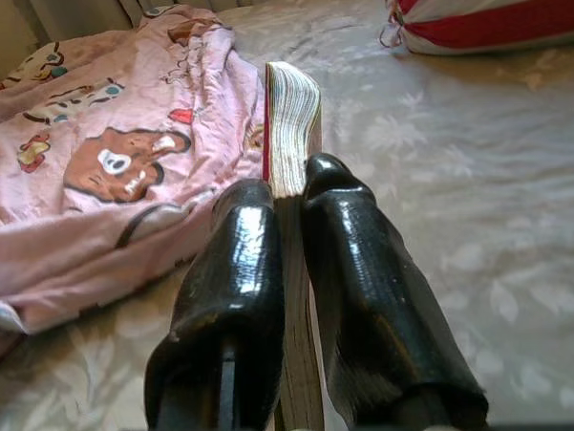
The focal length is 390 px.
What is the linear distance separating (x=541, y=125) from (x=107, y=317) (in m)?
0.565

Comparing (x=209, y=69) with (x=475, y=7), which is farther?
(x=209, y=69)

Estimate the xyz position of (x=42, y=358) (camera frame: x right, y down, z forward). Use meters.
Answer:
(-0.223, 0.131, 0.345)

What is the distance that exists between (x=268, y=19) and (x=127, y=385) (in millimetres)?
1018

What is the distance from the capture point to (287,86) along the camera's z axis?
0.426 feet

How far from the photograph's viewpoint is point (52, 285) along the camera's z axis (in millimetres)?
350

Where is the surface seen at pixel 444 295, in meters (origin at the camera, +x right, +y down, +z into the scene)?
(0.138, 0.070, 0.339)

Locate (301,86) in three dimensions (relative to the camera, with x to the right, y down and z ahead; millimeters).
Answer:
(5, -45, 132)

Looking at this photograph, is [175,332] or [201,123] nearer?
[175,332]

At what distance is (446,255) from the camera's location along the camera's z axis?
371mm

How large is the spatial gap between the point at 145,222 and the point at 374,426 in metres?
0.343

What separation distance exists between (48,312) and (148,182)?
22.1 centimetres

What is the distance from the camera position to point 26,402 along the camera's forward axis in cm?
31.6

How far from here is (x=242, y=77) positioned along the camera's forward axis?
2.265ft

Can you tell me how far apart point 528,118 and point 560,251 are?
0.793 feet

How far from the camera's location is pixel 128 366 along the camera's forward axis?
0.328 m

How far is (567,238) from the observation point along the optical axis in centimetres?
36.2

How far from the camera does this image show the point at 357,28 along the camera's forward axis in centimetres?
88.1

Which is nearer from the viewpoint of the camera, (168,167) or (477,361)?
(477,361)

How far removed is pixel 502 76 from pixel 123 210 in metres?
0.593

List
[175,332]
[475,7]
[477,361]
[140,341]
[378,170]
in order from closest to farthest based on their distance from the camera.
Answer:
[175,332]
[477,361]
[140,341]
[378,170]
[475,7]

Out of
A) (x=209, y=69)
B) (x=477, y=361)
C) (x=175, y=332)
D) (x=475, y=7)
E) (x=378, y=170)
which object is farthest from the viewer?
(x=209, y=69)

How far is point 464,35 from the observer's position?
0.621m
